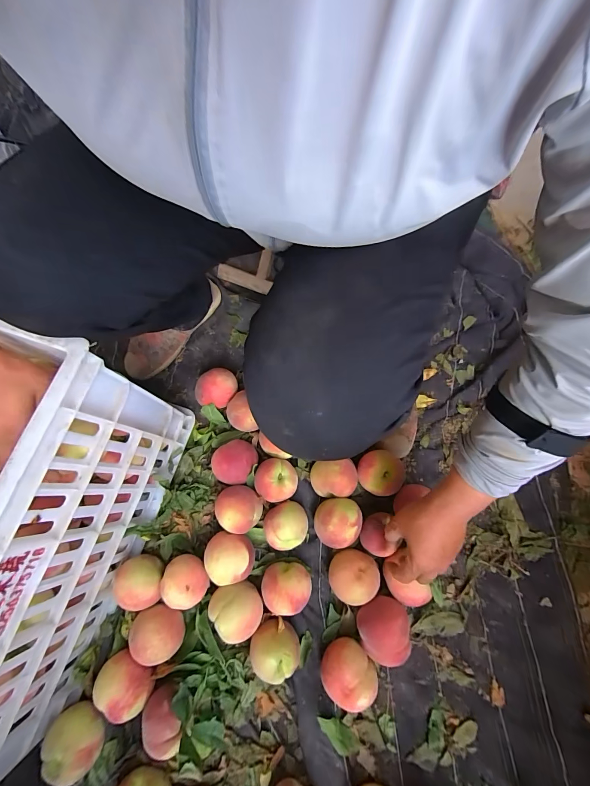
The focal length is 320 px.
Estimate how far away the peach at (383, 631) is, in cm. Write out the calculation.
Endpoints: (383, 595), (383, 666)
Physical size: about 10.4 cm
Apparent size = 666 - 595 = 71 px
Distance from the camera = focal length * physical size / apparent size = 320 * 10.4 / 71 = 46.9 cm
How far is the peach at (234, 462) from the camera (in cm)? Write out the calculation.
Endpoints: (210, 462), (257, 462)
Physical size: about 8.0 cm
Apparent size = 257 - 210 = 47 px
Distance from the camera = focal length * physical size / apparent size = 320 * 8.0 / 47 = 54.5 cm
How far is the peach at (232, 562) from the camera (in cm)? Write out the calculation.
Endpoints: (224, 531), (224, 586)
Physical size: about 8.7 cm
Apparent size = 586 - 531 = 55 px
Distance from the camera = focal length * physical size / apparent size = 320 * 8.7 / 55 = 50.6 cm
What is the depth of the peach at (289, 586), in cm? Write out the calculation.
Endpoints: (285, 561), (285, 617)
Physical size: about 8.5 cm
Apparent size = 617 - 561 = 56 px
Distance from the camera = focal length * physical size / apparent size = 320 * 8.5 / 56 = 48.6 cm
